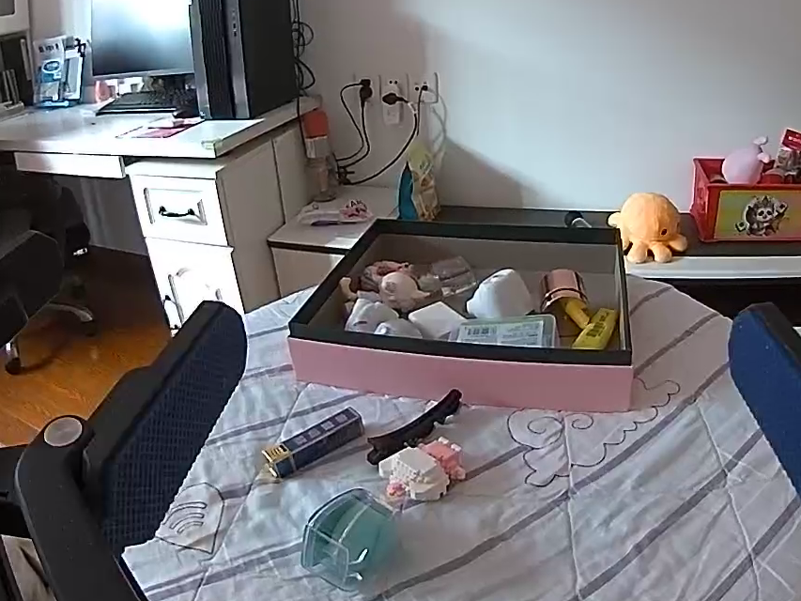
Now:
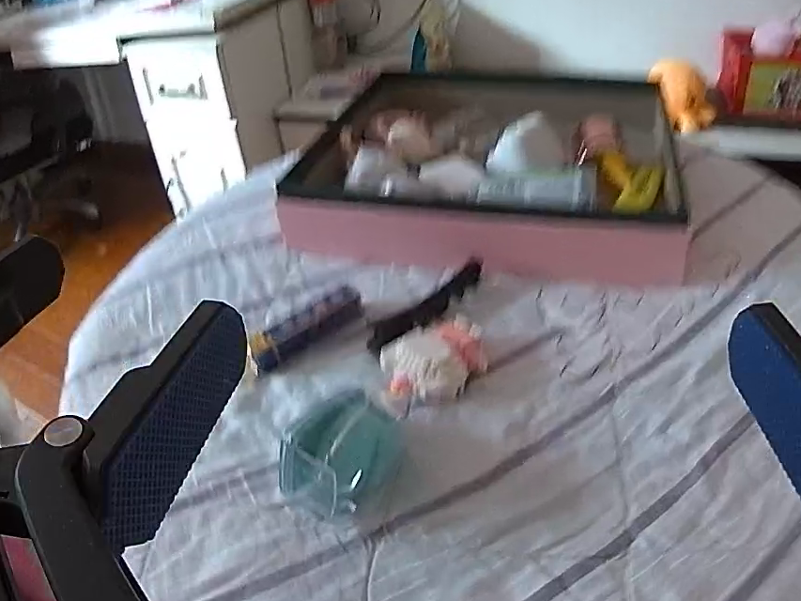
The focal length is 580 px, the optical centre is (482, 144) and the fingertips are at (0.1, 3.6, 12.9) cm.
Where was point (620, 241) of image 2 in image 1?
[576, 375]
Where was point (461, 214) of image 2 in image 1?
[444, 352]
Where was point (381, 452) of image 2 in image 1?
[381, 537]
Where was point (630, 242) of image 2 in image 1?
[585, 376]
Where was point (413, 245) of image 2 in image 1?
[404, 378]
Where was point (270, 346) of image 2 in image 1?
[287, 455]
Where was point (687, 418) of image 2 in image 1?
[626, 514]
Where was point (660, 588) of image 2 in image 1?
out of view
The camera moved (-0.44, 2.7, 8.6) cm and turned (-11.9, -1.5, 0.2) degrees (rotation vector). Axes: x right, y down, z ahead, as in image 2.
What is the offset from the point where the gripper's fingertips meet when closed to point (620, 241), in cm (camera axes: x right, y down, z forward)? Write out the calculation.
In image 1: (576, 375)
Lens distortion: too large to triangulate
Depth by eye ≈ 35.1 cm
Right of the camera ≈ 8.6 cm
Down from the camera ≈ 6.1 cm
From the fingertips = (right, down, depth) - fingertips = (8.6, 6.1, 35.1) - (0.1, 3.6, 12.9) = (8.5, 2.5, 22.2) cm
Between the fingers? no
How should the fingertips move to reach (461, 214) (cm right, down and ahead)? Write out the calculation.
In image 1: (444, 352)
Lens distortion: too large to triangulate
Depth by eye ≈ 36.5 cm
Right of the camera = (x - centre x) · depth / focal length = (461 - 482) · 36.5 / 580 = -1.3 cm
Down from the camera = (y - centre y) · depth / focal length = (214 - 144) · 36.5 / 580 = 4.4 cm
From the fingertips = (right, down, depth) - fingertips = (-1.3, 4.4, 36.5) - (0.1, 3.6, 12.9) = (-1.4, 0.8, 23.6) cm
Between the fingers? no
